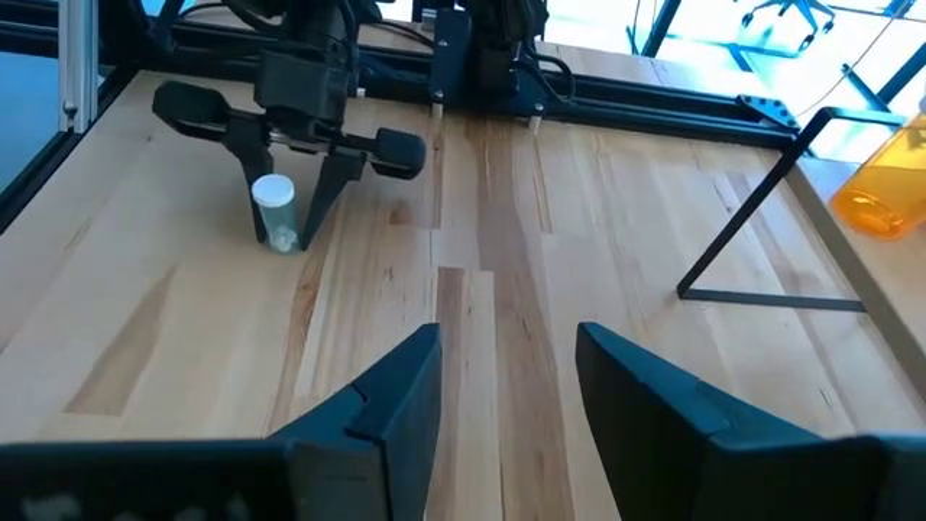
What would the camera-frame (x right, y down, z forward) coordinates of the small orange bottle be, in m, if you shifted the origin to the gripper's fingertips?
(0.199, -0.050, 0.130)

